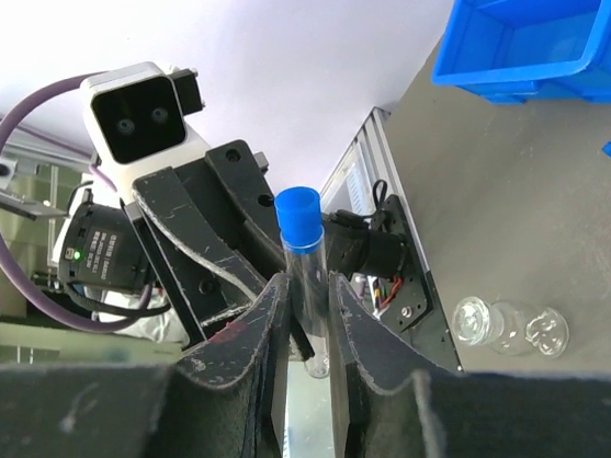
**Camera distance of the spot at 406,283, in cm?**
About 55.7 cm.

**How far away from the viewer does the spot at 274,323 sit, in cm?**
About 9.8 cm.

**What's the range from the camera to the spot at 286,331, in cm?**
About 9.3 cm.

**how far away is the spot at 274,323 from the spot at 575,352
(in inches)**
About 13.3 in.

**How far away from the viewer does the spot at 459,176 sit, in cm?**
About 51.7 cm.

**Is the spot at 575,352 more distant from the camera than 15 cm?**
Yep.

